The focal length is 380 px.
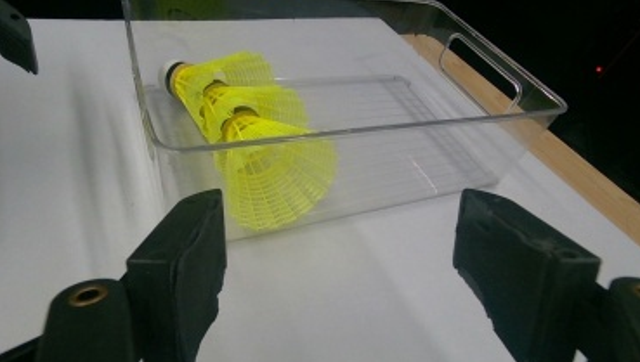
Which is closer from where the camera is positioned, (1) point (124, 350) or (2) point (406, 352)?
(1) point (124, 350)

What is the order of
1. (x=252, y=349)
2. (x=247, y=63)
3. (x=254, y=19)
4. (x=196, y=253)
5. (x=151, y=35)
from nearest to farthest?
(x=196, y=253)
(x=252, y=349)
(x=247, y=63)
(x=151, y=35)
(x=254, y=19)

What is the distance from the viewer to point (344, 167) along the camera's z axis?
199 mm

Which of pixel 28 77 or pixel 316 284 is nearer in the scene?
pixel 316 284

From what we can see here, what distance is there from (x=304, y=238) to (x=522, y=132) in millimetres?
156

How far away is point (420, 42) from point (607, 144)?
4.677 ft

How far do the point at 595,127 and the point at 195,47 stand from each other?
1727 millimetres

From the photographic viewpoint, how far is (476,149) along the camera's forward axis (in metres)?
0.242

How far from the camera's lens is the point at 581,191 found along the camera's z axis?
1.176ft

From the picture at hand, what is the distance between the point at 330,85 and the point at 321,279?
0.199m

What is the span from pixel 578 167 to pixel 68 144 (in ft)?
1.467

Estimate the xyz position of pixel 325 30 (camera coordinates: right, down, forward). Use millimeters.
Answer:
(4, -127, 320)

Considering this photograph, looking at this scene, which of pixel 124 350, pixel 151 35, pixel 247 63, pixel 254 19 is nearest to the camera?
pixel 124 350

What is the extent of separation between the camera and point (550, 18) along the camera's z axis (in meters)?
1.208

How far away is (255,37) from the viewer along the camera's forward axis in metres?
0.296

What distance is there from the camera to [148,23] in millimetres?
250

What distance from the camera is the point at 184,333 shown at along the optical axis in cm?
6.5

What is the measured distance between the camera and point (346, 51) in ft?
1.141

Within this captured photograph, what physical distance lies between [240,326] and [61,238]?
0.340 feet

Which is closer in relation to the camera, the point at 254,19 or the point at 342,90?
the point at 254,19

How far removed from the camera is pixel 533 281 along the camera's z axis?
7.0 cm

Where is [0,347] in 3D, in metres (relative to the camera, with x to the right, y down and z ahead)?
(-0.133, 0.070, 0.150)

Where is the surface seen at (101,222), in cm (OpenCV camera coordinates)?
(-11.9, 2.3, 20.0)
